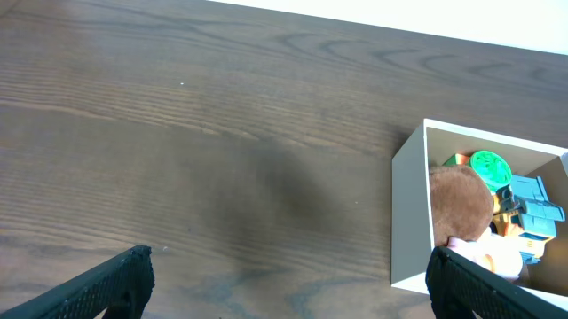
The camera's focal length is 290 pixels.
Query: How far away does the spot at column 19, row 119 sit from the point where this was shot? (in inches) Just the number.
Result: 16.5
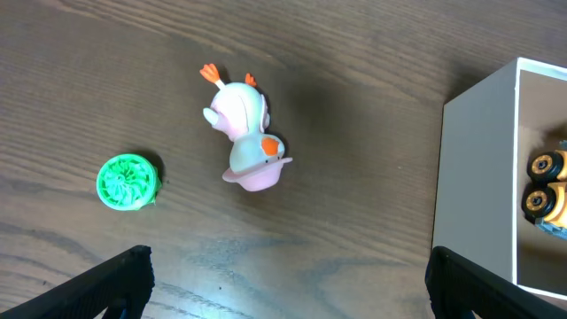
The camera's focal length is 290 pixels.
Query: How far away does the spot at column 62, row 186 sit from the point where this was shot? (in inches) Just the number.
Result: 10.9
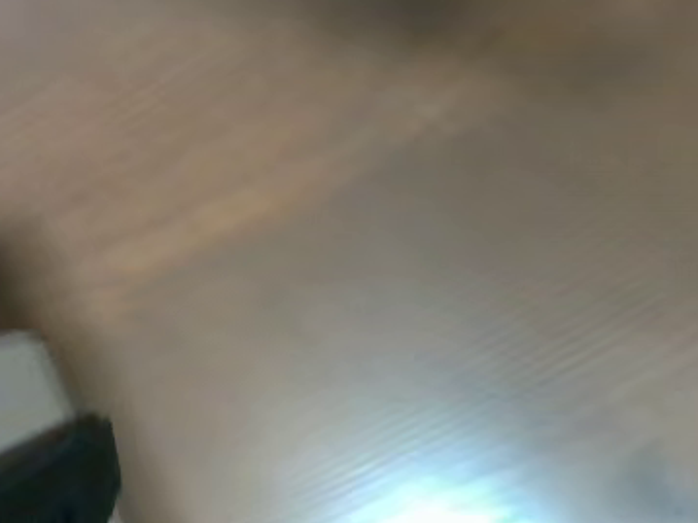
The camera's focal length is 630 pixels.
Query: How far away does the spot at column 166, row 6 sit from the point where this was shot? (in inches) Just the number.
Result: 12.7
